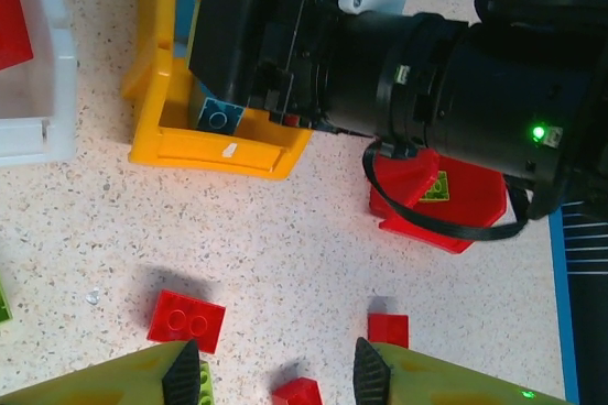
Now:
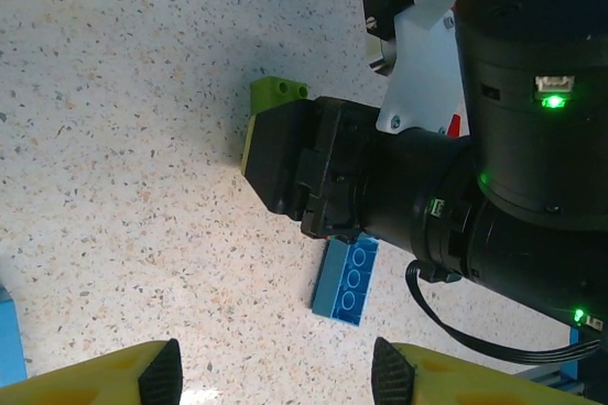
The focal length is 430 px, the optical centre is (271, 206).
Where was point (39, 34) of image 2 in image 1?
out of view
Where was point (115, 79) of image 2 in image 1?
hidden
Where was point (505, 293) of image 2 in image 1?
on the gripper
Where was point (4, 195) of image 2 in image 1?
out of view
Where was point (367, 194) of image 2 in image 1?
moved
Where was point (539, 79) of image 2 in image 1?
moved
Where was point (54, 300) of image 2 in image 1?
out of view
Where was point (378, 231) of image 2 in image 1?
moved
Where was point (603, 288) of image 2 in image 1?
moved
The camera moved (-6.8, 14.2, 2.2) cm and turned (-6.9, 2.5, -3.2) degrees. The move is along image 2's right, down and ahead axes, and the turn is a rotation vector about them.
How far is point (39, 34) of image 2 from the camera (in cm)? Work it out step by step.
Match in image 1: out of view, so can't triangulate
Depth ≈ 20.5 cm
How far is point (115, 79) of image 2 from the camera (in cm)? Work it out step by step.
Match in image 1: hidden, so can't triangulate
Depth ≈ 22.7 cm
